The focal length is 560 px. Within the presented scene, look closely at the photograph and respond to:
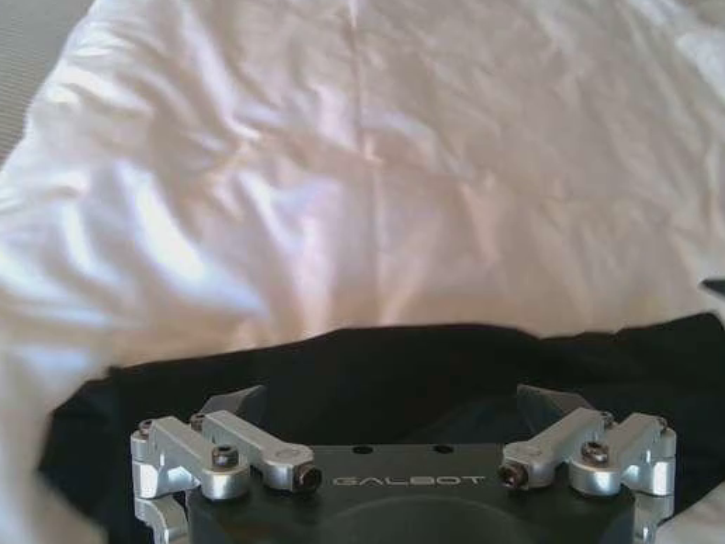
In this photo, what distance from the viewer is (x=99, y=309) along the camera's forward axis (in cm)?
35.4

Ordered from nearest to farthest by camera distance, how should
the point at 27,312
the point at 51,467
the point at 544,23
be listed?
the point at 51,467 < the point at 27,312 < the point at 544,23

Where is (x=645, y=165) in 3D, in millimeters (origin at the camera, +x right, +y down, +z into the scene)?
(397, -150, 773)

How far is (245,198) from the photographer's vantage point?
0.458m

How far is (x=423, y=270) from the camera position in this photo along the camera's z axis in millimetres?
457

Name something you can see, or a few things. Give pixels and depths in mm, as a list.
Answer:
- black T-shirt [471,368]: 396 mm

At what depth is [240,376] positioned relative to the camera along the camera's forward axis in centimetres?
35.1

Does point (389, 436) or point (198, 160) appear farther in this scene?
point (198, 160)

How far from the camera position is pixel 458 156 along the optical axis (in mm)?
611

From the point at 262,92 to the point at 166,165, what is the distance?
174 mm

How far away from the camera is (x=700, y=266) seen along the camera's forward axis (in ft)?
2.091

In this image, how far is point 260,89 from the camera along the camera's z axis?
0.578m

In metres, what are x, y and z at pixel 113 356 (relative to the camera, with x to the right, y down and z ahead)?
(-0.152, 0.051, 0.337)

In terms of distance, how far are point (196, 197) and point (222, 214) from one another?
0.026 metres

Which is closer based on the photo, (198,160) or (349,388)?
(349,388)

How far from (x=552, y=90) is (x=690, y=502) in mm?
616

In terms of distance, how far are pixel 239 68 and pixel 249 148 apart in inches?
5.26

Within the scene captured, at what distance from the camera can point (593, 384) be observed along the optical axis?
0.425 meters
